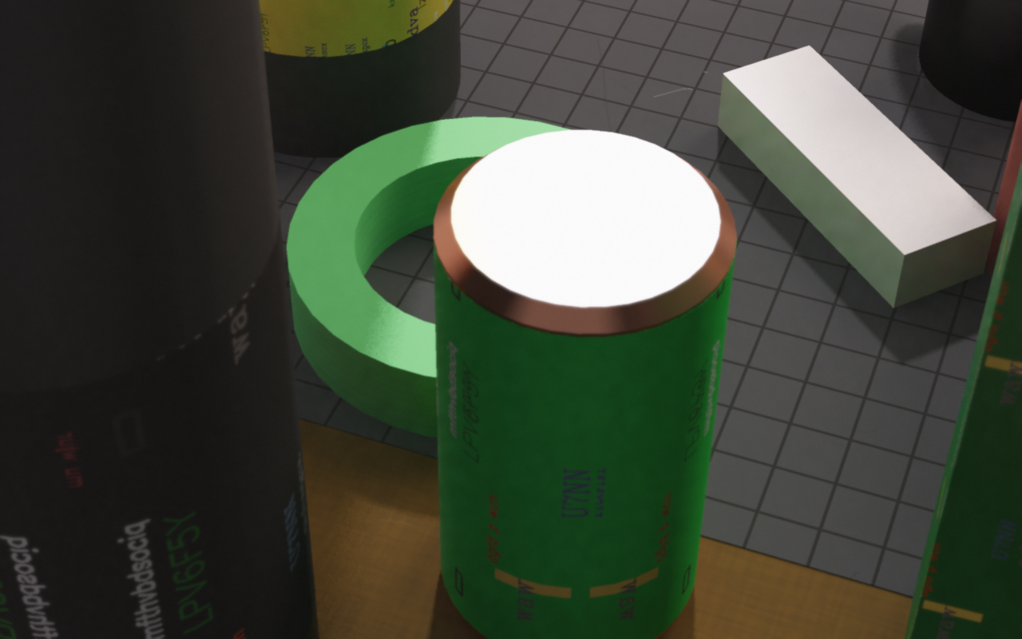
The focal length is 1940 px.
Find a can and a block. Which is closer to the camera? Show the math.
Can: pixel (577, 383), depth ≈ 40.9 cm
Block: pixel (855, 176), depth ≈ 58.7 cm
Depths: 40.9 < 58.7
Closer: can
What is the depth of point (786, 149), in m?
0.60
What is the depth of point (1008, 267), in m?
0.34
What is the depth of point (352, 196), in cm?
57.4
